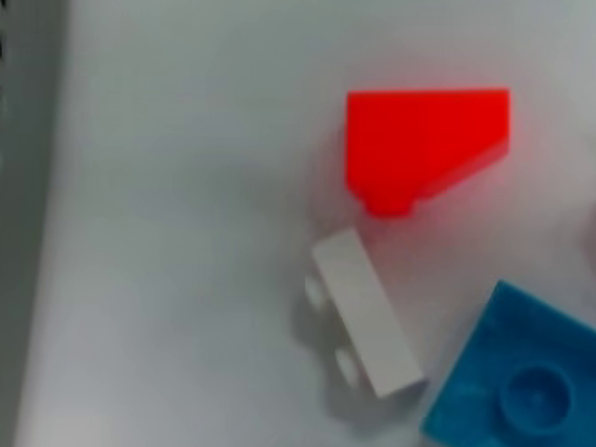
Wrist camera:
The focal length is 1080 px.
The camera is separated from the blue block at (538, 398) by twenty centimetres.
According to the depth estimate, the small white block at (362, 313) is twenty centimetres from the camera.
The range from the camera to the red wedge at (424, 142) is twenty centimetres.
